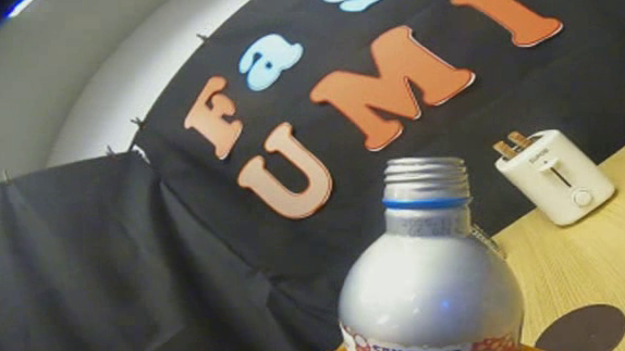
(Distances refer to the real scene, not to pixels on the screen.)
From point (181, 230) to point (465, 257) it is 107 cm.
The direct distance between point (478, 69) and point (379, 41) works out to 22 cm.
A straight line from point (416, 133) to point (406, 263) would be 64 cm long.
Of point (181, 230) and point (478, 69), the one sitting further away is point (181, 230).
Point (416, 133) has a depth from the camera of 69 cm.
The range from the camera to point (406, 263) is 10 cm.
The z-distance from the camera to point (465, 257) is 9 cm.
From the lens, point (379, 41) is about 70 cm away.
